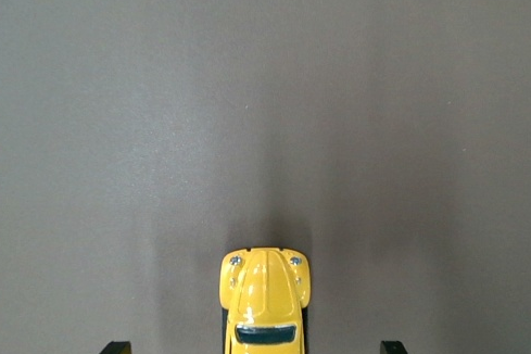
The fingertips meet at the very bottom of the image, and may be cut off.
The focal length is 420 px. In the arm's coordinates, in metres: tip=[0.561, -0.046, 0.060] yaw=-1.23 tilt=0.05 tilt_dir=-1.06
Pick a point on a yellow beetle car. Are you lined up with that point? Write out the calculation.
Yellow beetle car: pixel (264, 280)
Spot straight below the gripper: (257, 312)
Error right in the picture ~ 0.003 m
Error up in the picture ~ 0.014 m
Picture right, in the arm's axes = (cos(yaw), sin(yaw)) = (cos(-1.23), sin(-1.23)) = (0.334, -0.942)
Picture up, in the arm's axes = (-sin(yaw), cos(yaw)) = (0.942, 0.334)
Move = error right * picture right + error up * picture up = 0.003 * (0.334, -0.942) + 0.014 * (0.942, 0.334) = (0.014, 0.002) m
New position = tip + move = (0.561, -0.046) + (0.014, 0.002) = (0.575, -0.044) m
Distance to move = sqrt(0.014**2 + 0.002**2) = 0.014 m
Lined up (within 0.02 m)? 0.014 < 0.02, so yes
